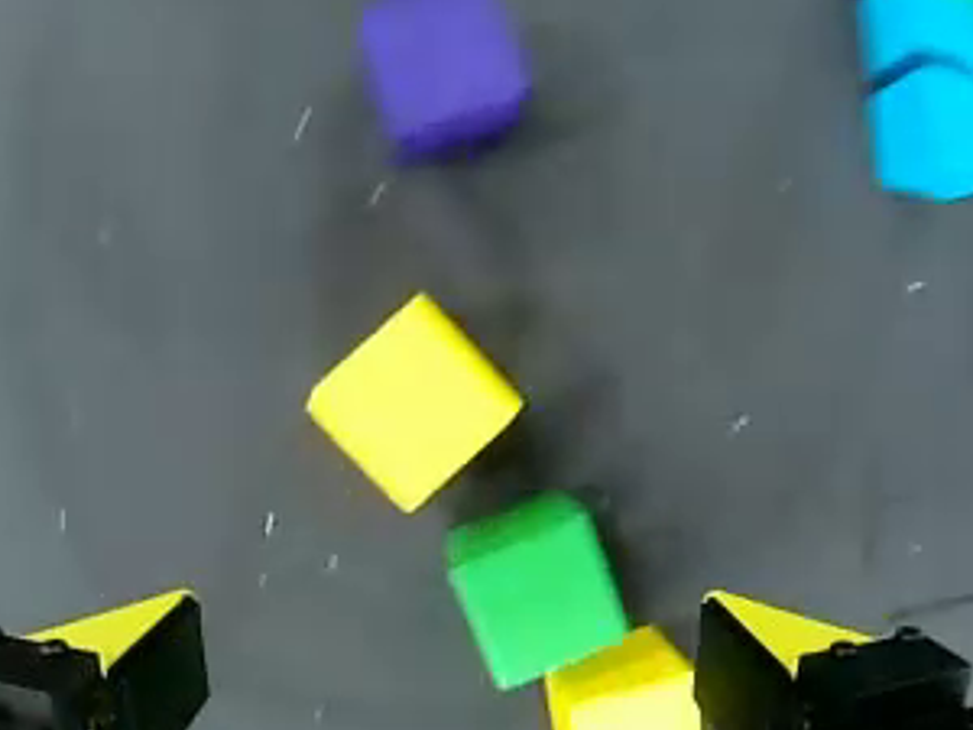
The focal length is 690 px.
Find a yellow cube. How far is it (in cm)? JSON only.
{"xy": [413, 400], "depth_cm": 12.8}
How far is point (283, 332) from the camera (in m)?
0.156
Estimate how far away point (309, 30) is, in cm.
15.7
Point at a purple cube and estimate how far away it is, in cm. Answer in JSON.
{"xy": [449, 85], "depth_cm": 12.9}
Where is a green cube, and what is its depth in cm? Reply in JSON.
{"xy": [530, 572], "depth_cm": 12.9}
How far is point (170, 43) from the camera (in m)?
0.154
